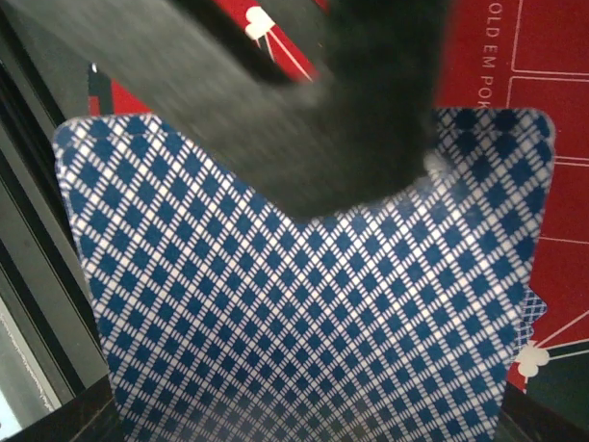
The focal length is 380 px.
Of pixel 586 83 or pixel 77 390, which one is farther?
pixel 77 390

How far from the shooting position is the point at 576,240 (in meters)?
0.171

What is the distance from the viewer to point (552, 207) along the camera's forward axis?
0.564 ft

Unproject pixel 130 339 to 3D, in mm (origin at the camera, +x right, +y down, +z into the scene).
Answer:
(-24, 17, 55)

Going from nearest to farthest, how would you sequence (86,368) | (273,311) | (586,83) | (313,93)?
(313,93)
(273,311)
(586,83)
(86,368)

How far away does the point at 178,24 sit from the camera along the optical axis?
3.1 cm

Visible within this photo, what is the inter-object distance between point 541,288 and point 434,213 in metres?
0.161

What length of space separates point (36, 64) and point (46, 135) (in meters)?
0.041

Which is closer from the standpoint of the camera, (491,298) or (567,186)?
(491,298)

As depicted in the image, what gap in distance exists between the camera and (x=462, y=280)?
5.2 centimetres

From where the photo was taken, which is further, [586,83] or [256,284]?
[586,83]

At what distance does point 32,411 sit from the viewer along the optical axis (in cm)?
21.9

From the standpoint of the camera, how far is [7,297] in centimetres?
22.0

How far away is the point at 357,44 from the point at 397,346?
0.138ft

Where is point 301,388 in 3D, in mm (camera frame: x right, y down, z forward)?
(1, 27, 61)

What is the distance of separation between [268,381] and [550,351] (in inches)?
6.63

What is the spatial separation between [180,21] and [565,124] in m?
0.193

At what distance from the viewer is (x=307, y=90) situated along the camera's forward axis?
3.4cm

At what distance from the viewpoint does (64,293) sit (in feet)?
0.704

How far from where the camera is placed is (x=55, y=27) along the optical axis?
33mm

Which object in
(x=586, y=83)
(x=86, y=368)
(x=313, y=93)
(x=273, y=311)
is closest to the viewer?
(x=313, y=93)

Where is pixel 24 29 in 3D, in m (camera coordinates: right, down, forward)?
(-0.155, -0.110, 0.210)

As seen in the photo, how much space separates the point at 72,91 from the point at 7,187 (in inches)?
2.80
